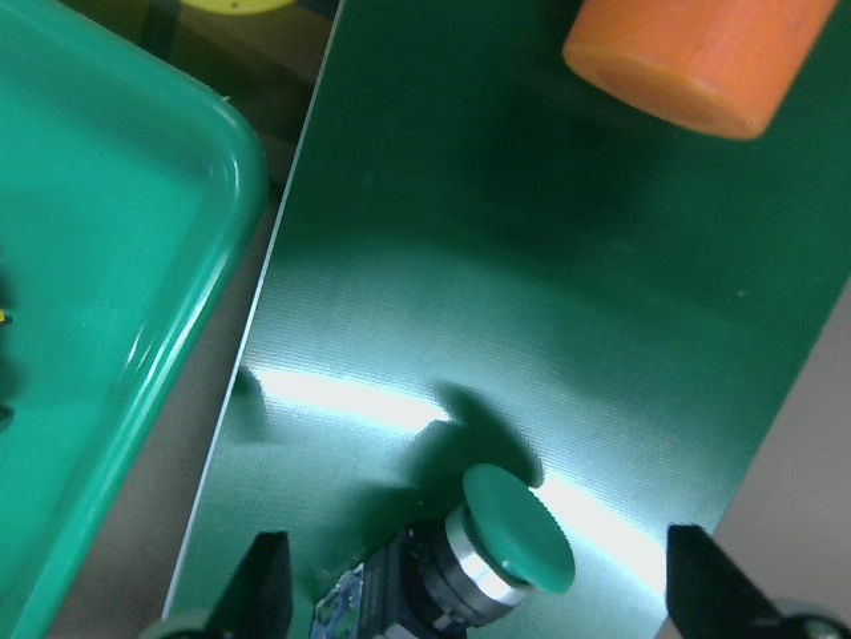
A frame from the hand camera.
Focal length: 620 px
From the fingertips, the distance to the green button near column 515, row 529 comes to 15mm.
